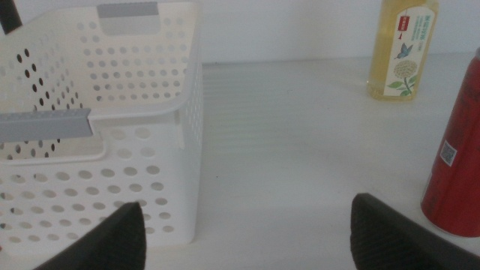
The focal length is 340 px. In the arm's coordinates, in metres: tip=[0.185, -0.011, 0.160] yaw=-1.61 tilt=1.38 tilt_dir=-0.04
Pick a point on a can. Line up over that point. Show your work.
Can: pixel (458, 157)
Where the gripper would land: below the image
Offset right in the image ≈ 0.159 m
Offset up in the image ≈ 0.120 m
Image right, in the arm's axes = (cos(yaw), sin(yaw)) = (cos(-1.61), sin(-1.61)) = (-0.039, -0.999)
Image up, in the arm's axes = (-sin(yaw), cos(yaw)) = (0.999, -0.039)
Move = offset right * image right + offset up * image up = 0.159 * (-0.039, -0.999) + 0.120 * (0.999, -0.039) = (0.114, -0.164) m
Goal = tip + move = (0.185, -0.011) + (0.114, -0.164) = (0.299, -0.175) m
Distance to move = sqrt(0.114^2 + (-0.164)^2) = 0.200 m
Lined up before moving (within 0.02 m)? 0.200 >= 0.02, so no
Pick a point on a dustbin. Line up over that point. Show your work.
Dustbin: pixel (162, 142)
Where the gripper would land: below the image
Offset right in the image ≈ -0.054 m
Offset up in the image ≈ 0.100 m
Image right, in the arm's axes = (cos(yaw), sin(yaw)) = (cos(-1.61), sin(-1.61)) = (-0.039, -0.999)
Image up, in the arm's axes = (-sin(yaw), cos(yaw)) = (0.999, -0.039)
Move = offset right * image right + offset up * image up = -0.054 * (-0.039, -0.999) + 0.100 * (0.999, -0.039) = (0.102, 0.050) m
Goal = tip + move = (0.185, -0.011) + (0.102, 0.050) = (0.287, 0.039) m
Distance to move = sqrt(0.102^2 + 0.050^2) = 0.114 m
Lined up before moving (within 0.02 m)? 0.114 >= 0.02, so no
